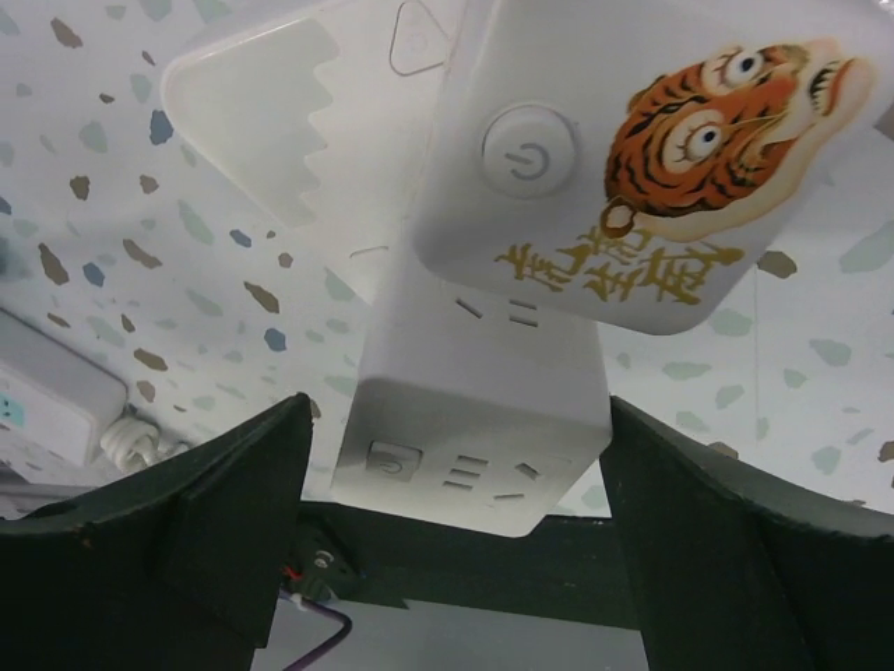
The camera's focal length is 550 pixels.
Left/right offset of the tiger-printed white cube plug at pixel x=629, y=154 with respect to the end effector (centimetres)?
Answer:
Best guess: 2.5 centimetres right.
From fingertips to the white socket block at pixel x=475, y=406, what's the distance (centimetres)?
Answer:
Distance is 3.1 centimetres.
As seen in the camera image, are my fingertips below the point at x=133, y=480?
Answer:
No.
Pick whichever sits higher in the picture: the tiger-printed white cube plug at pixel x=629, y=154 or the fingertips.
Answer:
In the picture, the tiger-printed white cube plug at pixel x=629, y=154 appears higher than the fingertips.
